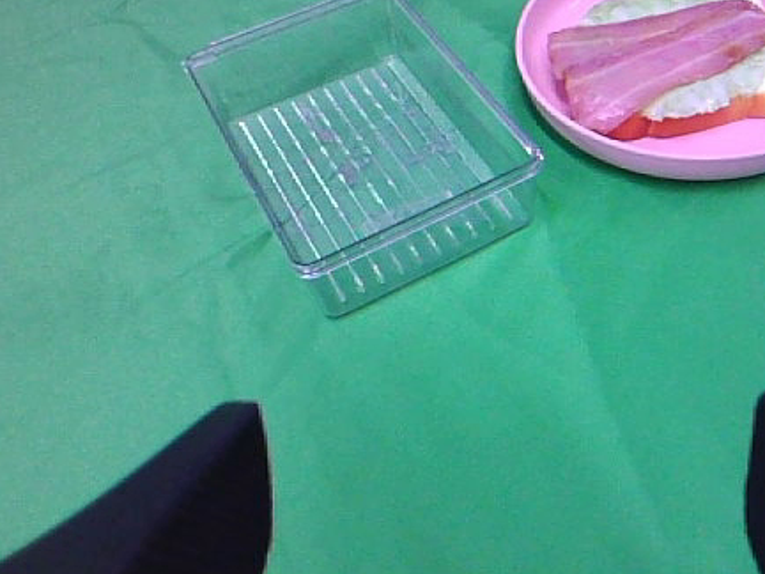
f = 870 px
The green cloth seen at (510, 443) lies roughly 10.8 inches from the fingertips.
